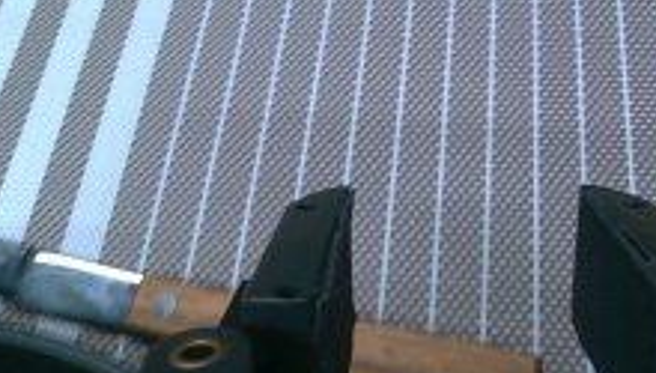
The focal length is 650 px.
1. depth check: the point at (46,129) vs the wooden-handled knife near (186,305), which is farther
My answer is the point at (46,129).
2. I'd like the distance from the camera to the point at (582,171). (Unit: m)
It's 0.169 m away.
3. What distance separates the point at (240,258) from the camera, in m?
It's 0.173 m away.
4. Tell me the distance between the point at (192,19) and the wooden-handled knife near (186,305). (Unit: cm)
Roughly 9.6 cm.
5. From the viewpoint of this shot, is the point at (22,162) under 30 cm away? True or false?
true
